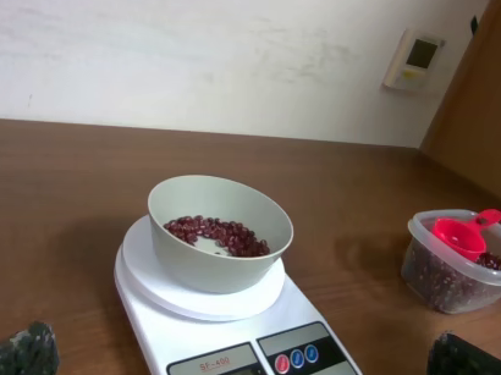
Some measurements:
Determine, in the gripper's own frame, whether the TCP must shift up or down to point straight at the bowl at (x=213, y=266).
down

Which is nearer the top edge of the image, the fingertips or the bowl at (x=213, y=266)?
the bowl at (x=213, y=266)

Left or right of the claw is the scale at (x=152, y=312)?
left

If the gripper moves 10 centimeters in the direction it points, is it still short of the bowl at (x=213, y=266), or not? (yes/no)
yes

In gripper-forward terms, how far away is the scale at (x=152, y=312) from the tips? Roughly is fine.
6 inches

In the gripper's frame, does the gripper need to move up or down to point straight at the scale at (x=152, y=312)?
down

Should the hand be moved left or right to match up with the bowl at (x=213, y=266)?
left

